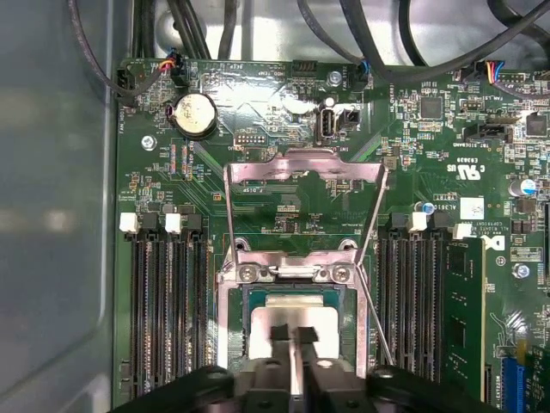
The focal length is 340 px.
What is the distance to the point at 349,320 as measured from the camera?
0.571ft

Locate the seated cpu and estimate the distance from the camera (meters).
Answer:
[333, 329], 0.167 meters

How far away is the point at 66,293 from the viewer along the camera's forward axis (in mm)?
134

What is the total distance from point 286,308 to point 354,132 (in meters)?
0.097

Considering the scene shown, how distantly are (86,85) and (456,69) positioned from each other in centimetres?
18.3

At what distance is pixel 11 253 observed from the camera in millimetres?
103

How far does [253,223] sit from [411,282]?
0.087 meters

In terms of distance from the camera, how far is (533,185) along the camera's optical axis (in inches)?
6.76

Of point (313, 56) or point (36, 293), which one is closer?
point (36, 293)

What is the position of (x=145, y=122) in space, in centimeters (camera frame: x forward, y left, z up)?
(17.3, 6.6, 4.5)

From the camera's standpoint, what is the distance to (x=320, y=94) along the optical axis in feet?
0.583

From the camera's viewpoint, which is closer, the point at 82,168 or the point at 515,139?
the point at 82,168

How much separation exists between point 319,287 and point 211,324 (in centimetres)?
5.7

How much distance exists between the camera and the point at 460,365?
158 millimetres

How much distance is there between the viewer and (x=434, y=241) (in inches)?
6.73

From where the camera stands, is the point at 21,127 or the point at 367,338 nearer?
the point at 21,127

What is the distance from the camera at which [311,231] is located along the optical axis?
0.176 meters

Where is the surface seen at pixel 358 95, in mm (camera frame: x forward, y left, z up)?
(178, -44, 60)
